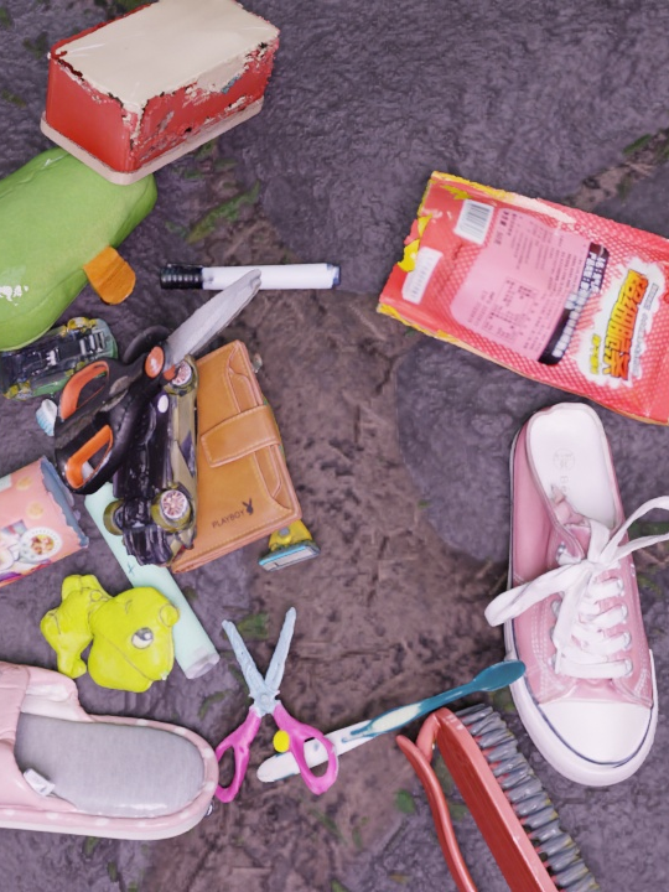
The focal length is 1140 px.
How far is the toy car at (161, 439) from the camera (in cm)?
74.0
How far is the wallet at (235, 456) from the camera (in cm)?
76.6
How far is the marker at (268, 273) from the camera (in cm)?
81.7
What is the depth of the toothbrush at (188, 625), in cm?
77.9
